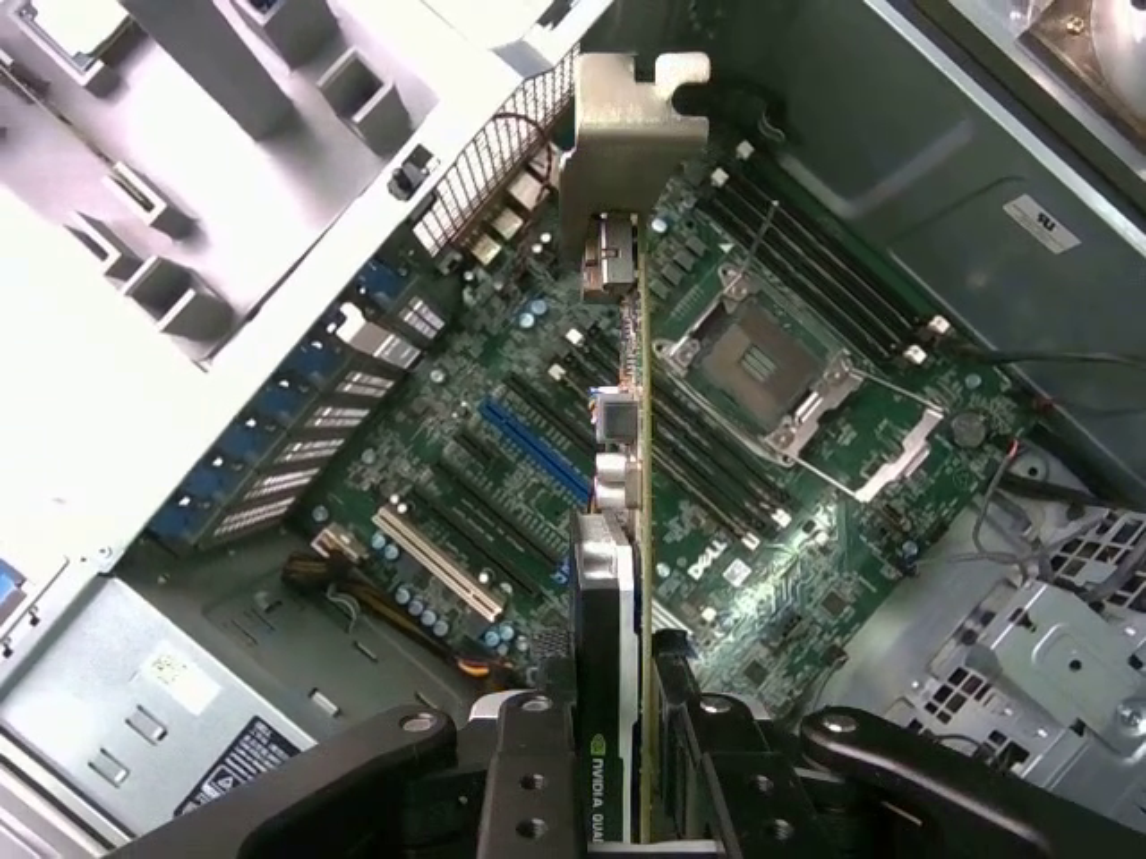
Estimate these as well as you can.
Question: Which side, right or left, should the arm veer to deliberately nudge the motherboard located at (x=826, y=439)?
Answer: right

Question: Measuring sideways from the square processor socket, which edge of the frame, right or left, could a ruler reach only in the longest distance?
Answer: left

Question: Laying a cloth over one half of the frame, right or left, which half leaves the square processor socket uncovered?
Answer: left

